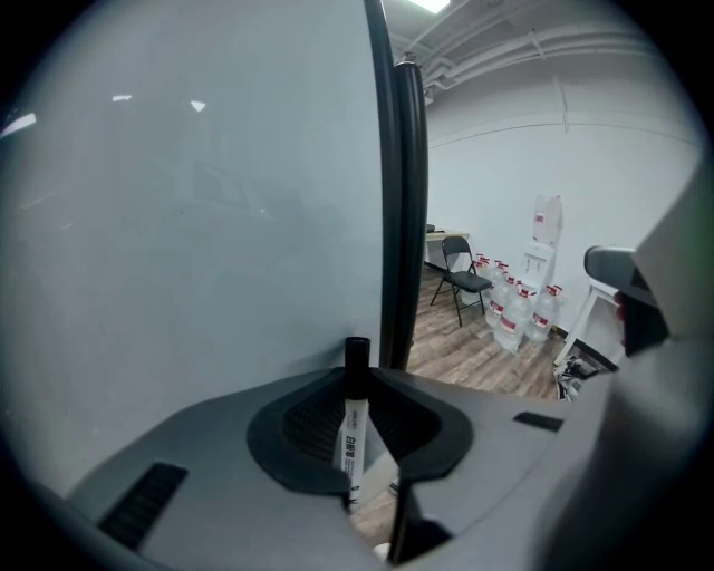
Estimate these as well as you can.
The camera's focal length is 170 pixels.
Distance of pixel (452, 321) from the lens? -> 162.1 cm
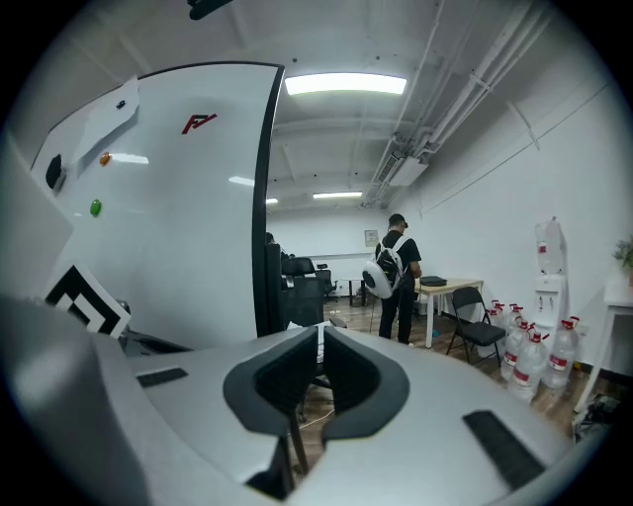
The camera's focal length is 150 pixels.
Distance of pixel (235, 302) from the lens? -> 18.8 cm
